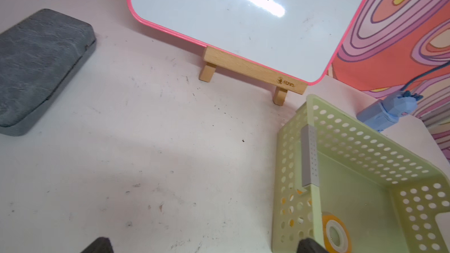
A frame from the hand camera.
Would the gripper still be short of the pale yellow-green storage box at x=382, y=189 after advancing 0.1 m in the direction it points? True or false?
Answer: true
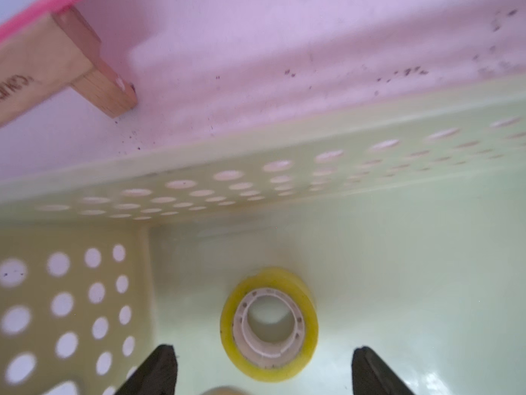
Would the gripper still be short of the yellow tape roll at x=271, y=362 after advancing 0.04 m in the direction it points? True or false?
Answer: false
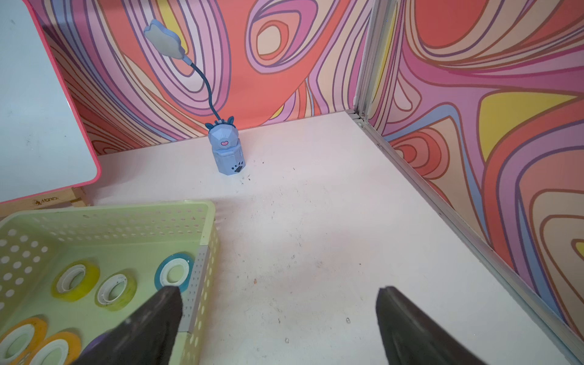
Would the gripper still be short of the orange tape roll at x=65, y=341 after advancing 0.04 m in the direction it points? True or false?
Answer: true
